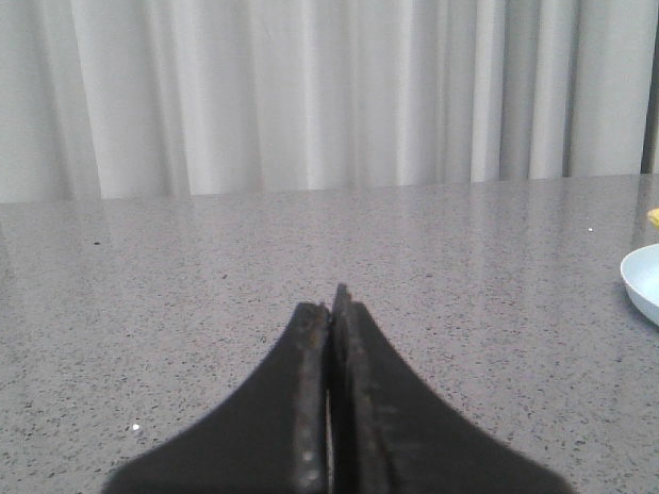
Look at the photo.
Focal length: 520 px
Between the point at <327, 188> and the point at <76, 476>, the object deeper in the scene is the point at <327, 188>.
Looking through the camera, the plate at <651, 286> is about 382 mm away.
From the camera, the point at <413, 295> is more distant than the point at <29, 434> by 129 mm.
